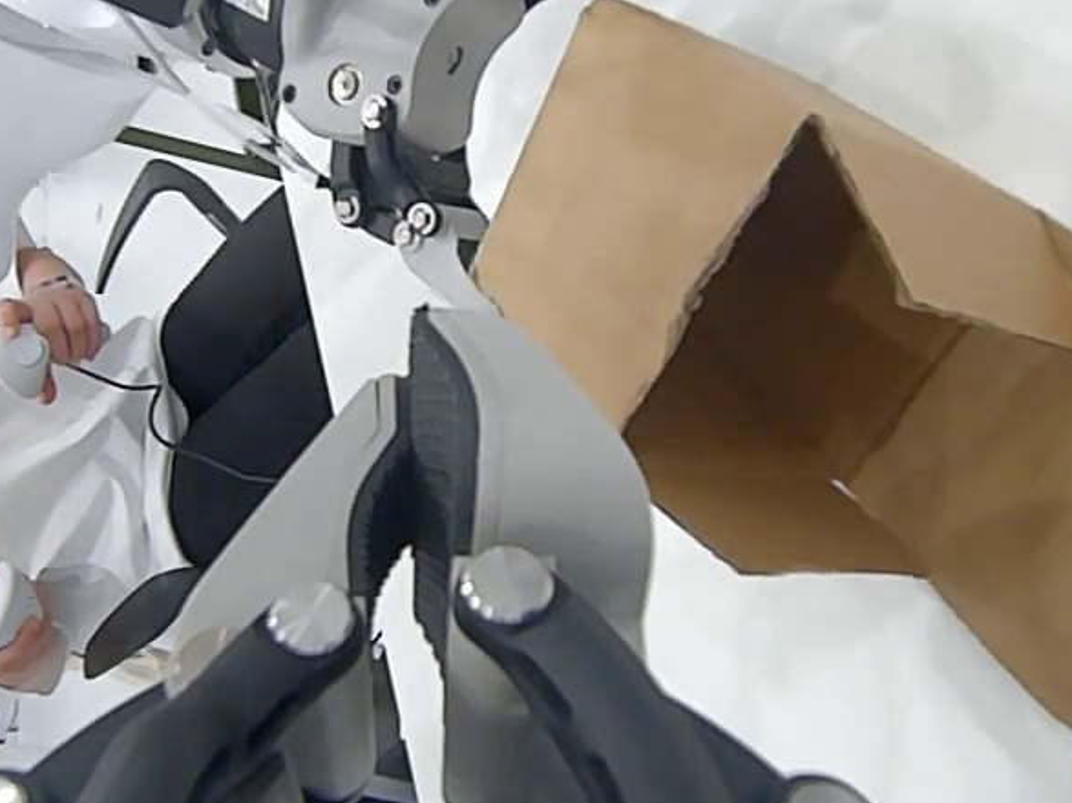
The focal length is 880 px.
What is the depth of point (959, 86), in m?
0.21
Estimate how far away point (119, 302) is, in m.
1.07
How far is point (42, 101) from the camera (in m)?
0.36
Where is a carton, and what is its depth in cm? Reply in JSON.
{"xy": [851, 356], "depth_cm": 22.3}
